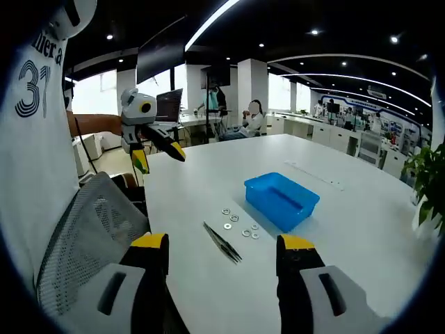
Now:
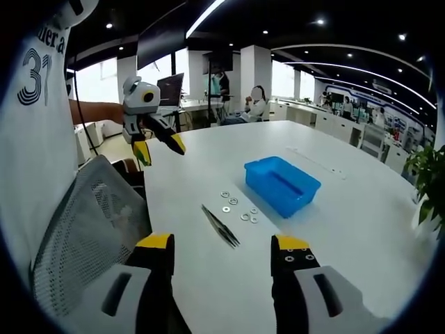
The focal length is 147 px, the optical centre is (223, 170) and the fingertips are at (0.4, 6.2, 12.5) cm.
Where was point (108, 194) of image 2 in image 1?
[108, 208]
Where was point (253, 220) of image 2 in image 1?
[254, 236]
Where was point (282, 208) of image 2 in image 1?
[282, 223]
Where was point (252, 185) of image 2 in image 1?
[253, 202]
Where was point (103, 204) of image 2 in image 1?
[103, 218]
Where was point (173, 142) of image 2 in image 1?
[173, 149]
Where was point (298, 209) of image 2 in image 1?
[298, 223]
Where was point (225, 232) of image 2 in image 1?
[228, 249]
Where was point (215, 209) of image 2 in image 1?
[217, 226]
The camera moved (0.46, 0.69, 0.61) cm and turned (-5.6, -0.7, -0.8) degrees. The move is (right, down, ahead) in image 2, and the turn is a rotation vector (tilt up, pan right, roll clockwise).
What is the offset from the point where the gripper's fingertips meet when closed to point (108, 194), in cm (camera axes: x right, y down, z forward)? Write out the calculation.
Same point in image 1: (108, 208)
Lens distortion: too large to triangulate
Depth ≈ 21.3 cm
Right of the camera ≈ -22.0 cm
Down from the camera ≈ 4.6 cm
Offset = (right, down, depth) - fingertips = (-22.0, 4.6, 21.3) - (0.4, 6.2, 12.5) = (-22.4, -1.6, 8.8) cm
Would the fingertips close on that exact spot? no
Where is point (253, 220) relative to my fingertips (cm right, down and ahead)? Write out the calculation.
Same point in image 1: (254, 236)
Lens distortion: small
With the camera's turn undone = (254, 236) rotated by (5.6, 0.7, 0.8) degrees = (254, 220)
Disparity in x = 254 - 253 = 1 px, too small to triangulate
Depth ≈ 27.5 cm
Right of the camera ≈ 5.9 cm
Down from the camera ≈ 10.1 cm
Offset = (right, down, depth) - fingertips = (5.9, 10.1, 27.5) - (0.4, 6.2, 12.5) = (5.5, 3.9, 15.0) cm
Would the fingertips close on that exact spot? no
